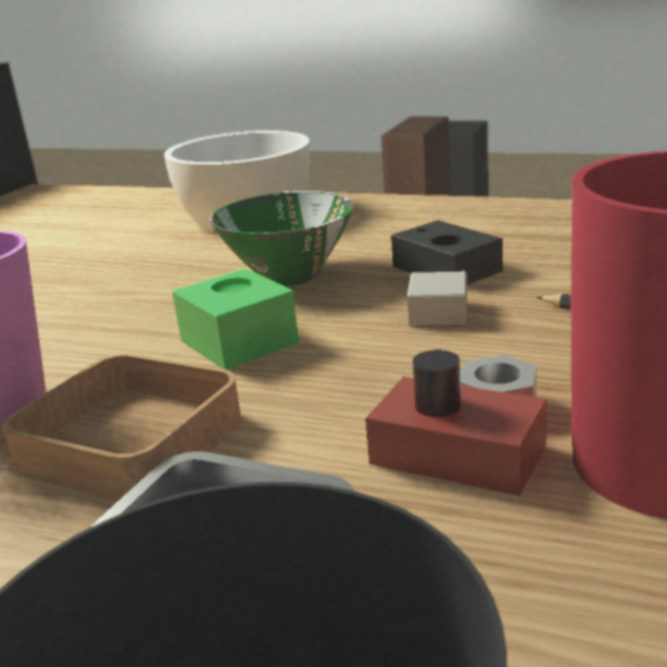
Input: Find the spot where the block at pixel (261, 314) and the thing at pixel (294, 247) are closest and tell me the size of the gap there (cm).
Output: 2.8
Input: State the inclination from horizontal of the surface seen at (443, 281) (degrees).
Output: 0
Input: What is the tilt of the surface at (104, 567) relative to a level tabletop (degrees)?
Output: 89
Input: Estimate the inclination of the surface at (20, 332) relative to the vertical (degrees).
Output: 6
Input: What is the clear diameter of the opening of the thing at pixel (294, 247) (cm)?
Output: 10.5
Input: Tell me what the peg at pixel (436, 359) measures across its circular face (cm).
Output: 2.2
